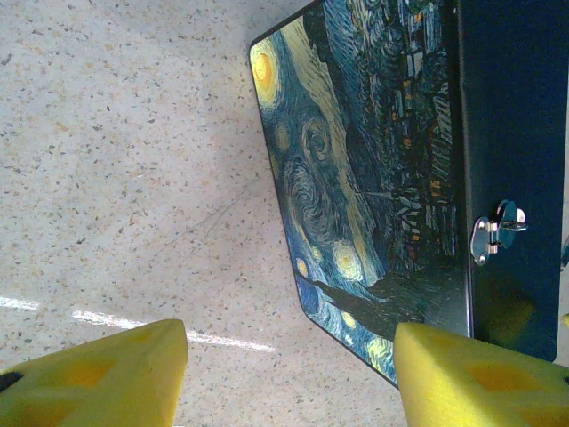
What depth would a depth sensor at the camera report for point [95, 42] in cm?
I'd say 22.3 cm.
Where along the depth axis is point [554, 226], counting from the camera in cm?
Estimated at 18.4 cm.
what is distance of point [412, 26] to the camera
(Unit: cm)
It's about 13.7 cm away.
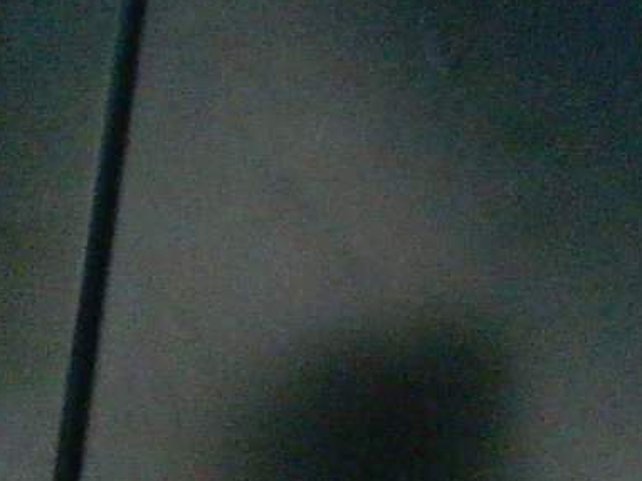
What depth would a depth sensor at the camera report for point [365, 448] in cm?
I'd say 6.4 cm.
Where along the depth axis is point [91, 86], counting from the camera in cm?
Estimated at 7.2 cm.
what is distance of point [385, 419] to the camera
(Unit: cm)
It's about 6.5 cm away.
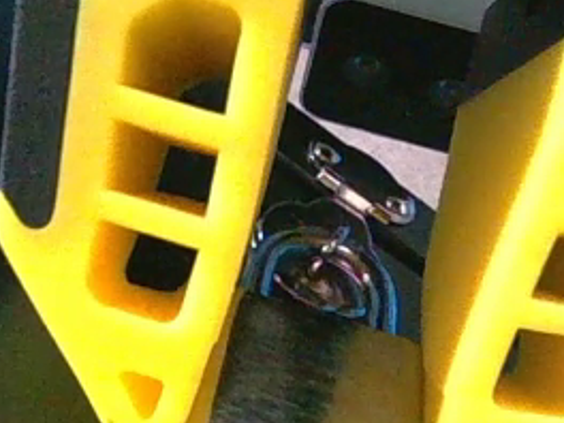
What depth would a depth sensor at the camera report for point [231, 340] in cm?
I'd say 10.4 cm.
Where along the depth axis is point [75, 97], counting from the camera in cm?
Estimated at 7.8 cm.
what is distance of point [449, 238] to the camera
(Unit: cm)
It's about 10.8 cm away.
